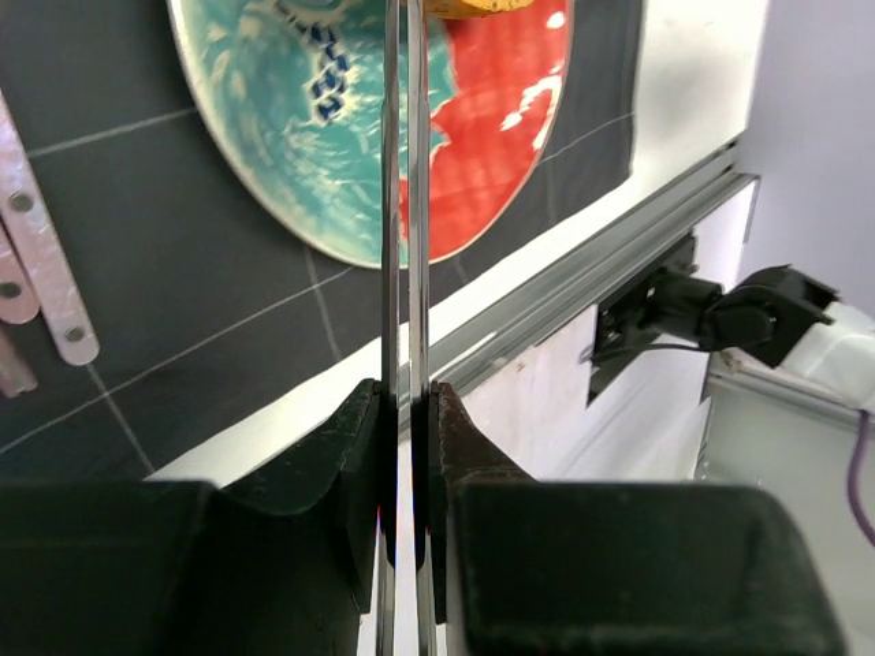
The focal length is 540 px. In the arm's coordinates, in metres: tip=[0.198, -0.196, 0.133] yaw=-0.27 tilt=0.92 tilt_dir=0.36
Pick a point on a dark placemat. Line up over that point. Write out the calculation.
Dark placemat: pixel (216, 313)
Where the gripper would land: (213, 299)
Offset right in the picture ≈ 0.001 m
Offset up in the picture ≈ -0.006 m
Picture right, in the arm's axes = (cos(yaw), sin(yaw)) = (cos(-0.27), sin(-0.27)) = (0.964, -0.267)
Picture up, in the arm's axes = (-sin(yaw), cos(yaw)) = (0.267, 0.964)
Move = offset right × picture right + offset up × picture up = 0.001 × (0.964, -0.267) + (-0.006) × (0.267, 0.964) = (-0.001, -0.006) m
Goal = tip + move = (0.198, -0.196) + (-0.001, -0.006) = (0.197, -0.202) m
Length of the move = √((-0.001)² + (-0.006)²) = 0.006 m
Lined up before the move (within 0.02 m)? 0.006 < 0.02, so yes
